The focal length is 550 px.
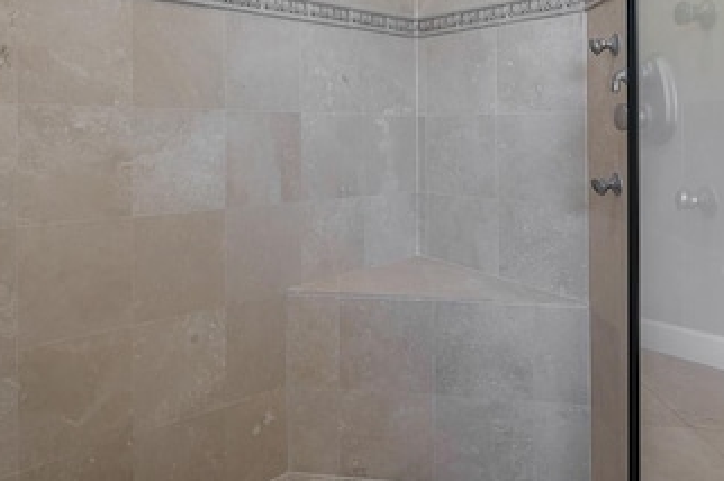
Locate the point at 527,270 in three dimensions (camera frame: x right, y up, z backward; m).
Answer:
(0.50, -0.07, -1.95)

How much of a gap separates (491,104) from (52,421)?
162cm

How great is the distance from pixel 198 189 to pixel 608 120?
45.7 inches

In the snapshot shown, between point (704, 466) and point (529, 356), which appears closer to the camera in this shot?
point (704, 466)

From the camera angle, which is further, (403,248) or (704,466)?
(403,248)

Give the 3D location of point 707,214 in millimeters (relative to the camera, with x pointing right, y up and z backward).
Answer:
(472, 50, -889)

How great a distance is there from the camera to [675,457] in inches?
38.7

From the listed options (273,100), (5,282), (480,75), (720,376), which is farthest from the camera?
(480,75)

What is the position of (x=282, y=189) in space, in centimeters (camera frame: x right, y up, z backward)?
(-26, 17, -172)

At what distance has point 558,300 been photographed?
1.82 metres

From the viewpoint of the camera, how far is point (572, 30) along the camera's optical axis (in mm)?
1757

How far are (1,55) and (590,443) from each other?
1.86m

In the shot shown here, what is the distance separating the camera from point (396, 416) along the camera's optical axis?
184 cm

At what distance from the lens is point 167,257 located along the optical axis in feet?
4.74

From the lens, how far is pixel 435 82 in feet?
6.87

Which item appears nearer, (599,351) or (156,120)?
(156,120)

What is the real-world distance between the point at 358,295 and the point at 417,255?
0.53m

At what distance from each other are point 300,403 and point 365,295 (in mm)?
394

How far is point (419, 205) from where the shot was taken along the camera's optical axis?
220cm

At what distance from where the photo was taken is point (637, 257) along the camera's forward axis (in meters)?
0.98

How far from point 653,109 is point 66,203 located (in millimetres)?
1203

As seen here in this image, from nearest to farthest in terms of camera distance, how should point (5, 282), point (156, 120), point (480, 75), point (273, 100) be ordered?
point (5, 282) < point (156, 120) < point (273, 100) < point (480, 75)

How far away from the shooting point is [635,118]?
976 millimetres
